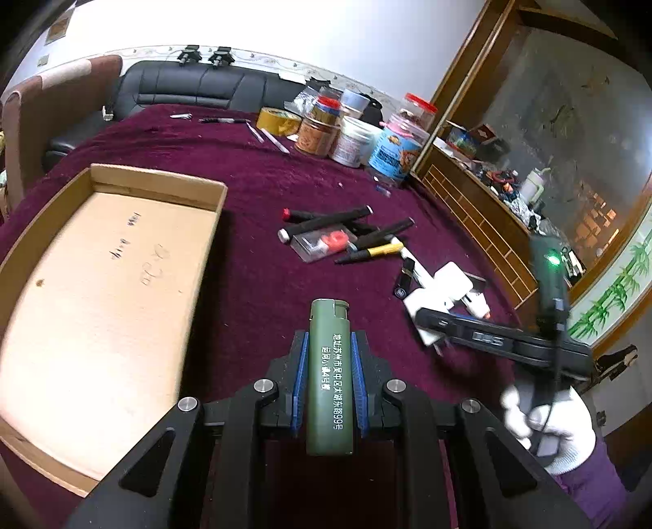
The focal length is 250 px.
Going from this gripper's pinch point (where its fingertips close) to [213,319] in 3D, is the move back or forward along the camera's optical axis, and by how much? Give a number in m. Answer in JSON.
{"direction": "forward", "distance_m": 0.055}

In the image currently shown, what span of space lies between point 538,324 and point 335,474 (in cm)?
18.6

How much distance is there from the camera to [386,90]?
1.43m

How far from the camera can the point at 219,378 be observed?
0.16m

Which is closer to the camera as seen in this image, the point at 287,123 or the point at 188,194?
the point at 188,194

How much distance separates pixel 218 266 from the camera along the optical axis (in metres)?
0.22

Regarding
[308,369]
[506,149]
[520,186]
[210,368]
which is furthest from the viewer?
[506,149]

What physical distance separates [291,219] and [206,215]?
106 millimetres

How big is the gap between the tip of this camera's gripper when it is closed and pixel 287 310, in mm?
98

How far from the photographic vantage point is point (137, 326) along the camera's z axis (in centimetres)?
14.7

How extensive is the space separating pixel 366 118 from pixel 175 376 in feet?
5.68

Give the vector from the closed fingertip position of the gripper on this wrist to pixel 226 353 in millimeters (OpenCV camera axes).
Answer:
(-75, 24, 41)

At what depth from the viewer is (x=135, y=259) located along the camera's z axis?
0.18 meters

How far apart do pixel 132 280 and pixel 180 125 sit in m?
0.44

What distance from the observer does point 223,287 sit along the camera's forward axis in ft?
0.69

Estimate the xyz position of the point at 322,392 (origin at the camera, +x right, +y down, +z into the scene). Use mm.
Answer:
(-2, 48, 94)

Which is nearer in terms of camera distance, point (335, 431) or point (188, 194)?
point (335, 431)

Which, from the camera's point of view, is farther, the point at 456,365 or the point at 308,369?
the point at 456,365

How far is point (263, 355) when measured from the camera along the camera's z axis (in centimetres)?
18.4

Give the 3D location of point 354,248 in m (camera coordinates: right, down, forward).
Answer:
(0.035, -0.034, 0.308)

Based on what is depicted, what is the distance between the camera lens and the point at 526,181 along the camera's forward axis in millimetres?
900

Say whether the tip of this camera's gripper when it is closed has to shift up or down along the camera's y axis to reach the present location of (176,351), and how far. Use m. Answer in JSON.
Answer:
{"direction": "down", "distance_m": 0.020}

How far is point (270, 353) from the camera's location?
187 millimetres

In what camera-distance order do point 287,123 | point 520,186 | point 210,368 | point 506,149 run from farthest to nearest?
point 506,149, point 520,186, point 287,123, point 210,368

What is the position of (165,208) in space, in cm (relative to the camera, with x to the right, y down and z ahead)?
(-18.4, -7.6, 23.5)

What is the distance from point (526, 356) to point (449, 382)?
0.12 meters

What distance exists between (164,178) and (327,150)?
0.39 m
